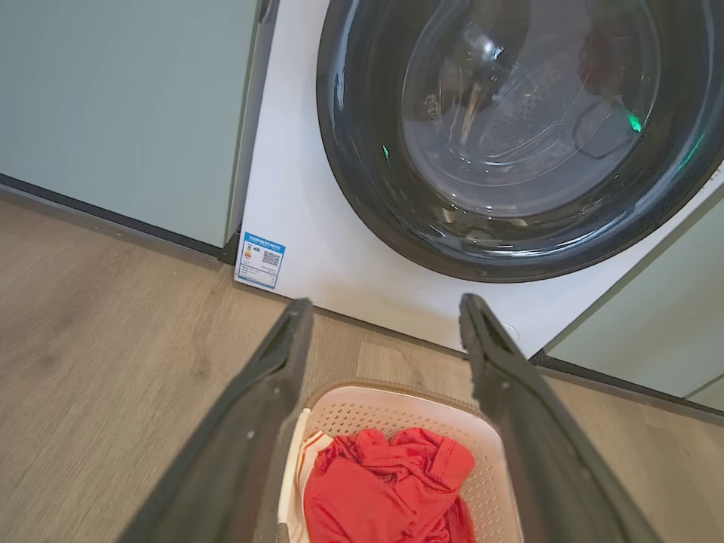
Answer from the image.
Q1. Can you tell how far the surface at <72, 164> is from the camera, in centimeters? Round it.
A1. approximately 58 centimeters

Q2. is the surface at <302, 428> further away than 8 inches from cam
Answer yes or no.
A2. yes

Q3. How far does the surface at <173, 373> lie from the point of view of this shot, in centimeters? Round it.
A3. approximately 58 centimeters

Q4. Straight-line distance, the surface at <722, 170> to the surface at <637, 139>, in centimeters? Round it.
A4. approximately 15 centimeters

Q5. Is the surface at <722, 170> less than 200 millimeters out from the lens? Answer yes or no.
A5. no

